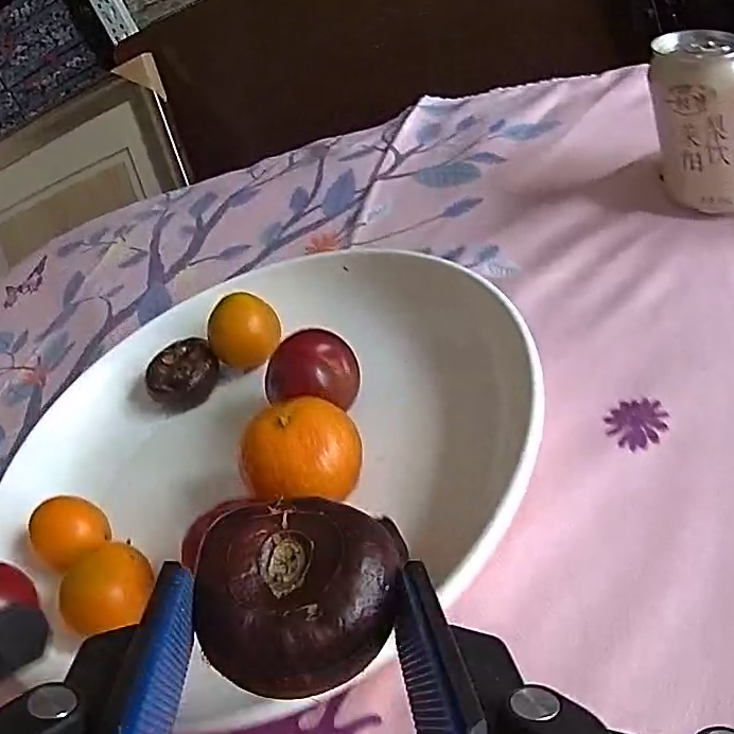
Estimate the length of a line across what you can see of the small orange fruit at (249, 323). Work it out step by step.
Physical span: about 3.7 cm
Edges: (217, 356), (269, 304)
Apparent span = sqrt((269 - 217)^2 + (356 - 304)^2) = 74 px
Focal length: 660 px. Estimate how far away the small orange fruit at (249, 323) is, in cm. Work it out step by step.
Distance = focal length * physical span / apparent span = 660 * 3.7 / 74 = 33.0 cm
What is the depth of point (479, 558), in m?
0.174
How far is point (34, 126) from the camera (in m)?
1.161
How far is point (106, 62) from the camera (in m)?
1.161
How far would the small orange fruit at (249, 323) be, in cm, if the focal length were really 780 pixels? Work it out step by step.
Distance = focal length * physical span / apparent span = 780 * 3.7 / 74 = 39.0 cm
